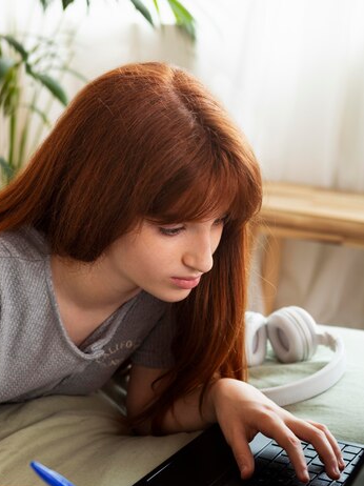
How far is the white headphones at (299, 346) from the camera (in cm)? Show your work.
Edges: (246, 356), (344, 356)
Actual span ≈ 14.4 cm
Span in pixels = 344 - 246 = 98 px
Focal length ≈ 910 px
Depth = focal length * actual span / span in pixels = 910 * 14.4 / 98 = 133.7 cm
